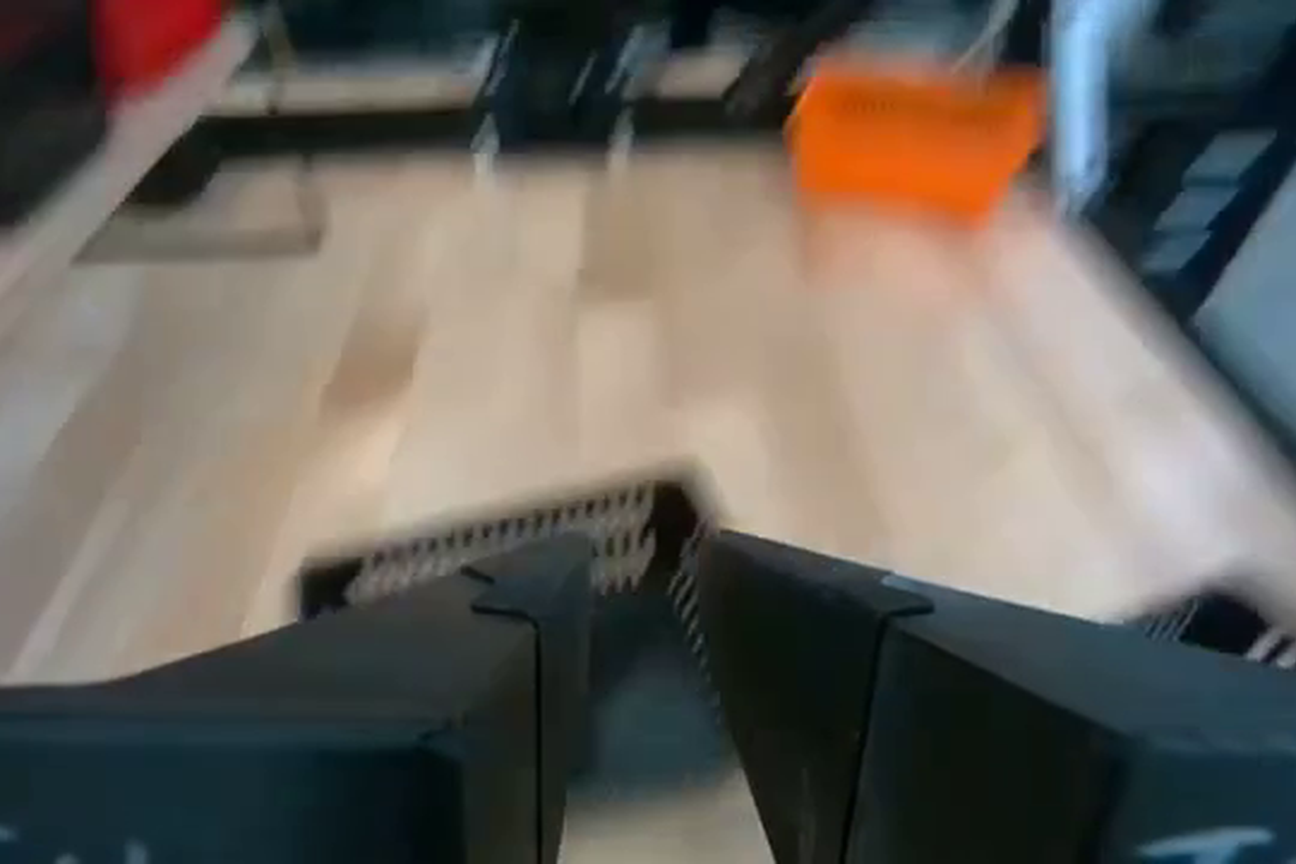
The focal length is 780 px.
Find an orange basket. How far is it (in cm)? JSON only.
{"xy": [915, 140], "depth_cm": 51.0}
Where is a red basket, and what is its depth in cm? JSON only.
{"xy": [164, 44], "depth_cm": 37.3}
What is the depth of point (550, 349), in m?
0.450
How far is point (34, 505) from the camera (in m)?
0.379
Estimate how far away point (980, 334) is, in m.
0.445
